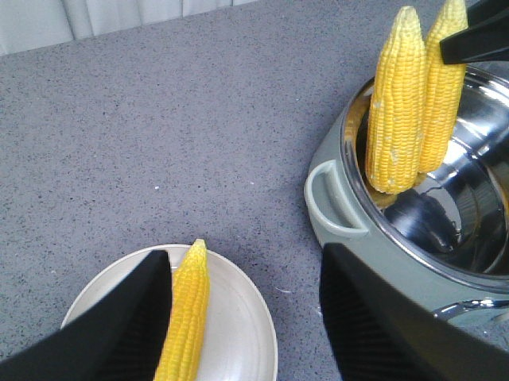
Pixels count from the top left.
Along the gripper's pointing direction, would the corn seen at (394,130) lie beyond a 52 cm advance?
No.

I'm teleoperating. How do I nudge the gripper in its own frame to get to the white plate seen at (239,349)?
Left 0.002 m, down 0.217 m, forward 0.183 m.

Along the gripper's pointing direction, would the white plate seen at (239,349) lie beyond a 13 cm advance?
Yes.

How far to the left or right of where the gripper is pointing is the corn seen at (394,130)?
Right 0.143 m.

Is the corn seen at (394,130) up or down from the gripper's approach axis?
Down.

